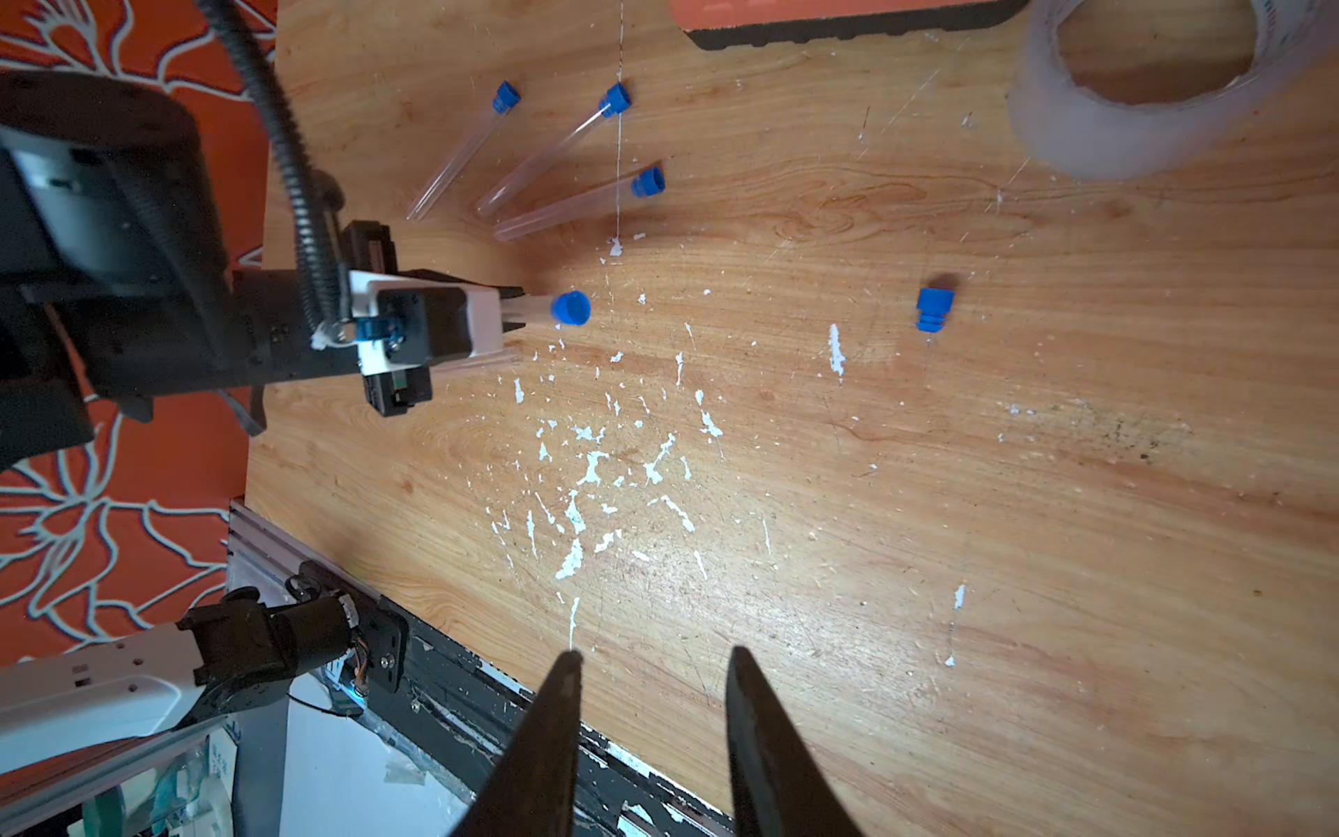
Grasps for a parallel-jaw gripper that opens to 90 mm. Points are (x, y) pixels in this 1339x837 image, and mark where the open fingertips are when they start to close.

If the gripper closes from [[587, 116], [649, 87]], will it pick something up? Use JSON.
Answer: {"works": true}

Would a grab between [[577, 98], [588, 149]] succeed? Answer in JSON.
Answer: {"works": false, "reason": "misses"}

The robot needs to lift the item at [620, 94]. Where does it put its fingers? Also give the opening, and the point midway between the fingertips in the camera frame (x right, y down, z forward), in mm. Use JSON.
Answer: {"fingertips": [[614, 80], [619, 129]], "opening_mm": 35, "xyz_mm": [-28, -210, 349]}

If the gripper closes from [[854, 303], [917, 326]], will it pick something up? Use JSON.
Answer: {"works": false, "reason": "finger_hits_object"}

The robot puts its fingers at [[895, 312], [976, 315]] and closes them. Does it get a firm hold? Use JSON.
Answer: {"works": true}

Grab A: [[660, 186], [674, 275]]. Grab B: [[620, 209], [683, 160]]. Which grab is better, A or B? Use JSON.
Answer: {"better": "B", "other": "finger_hits_object"}

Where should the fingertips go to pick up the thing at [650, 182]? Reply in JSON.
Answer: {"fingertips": [[630, 193], [672, 178]]}

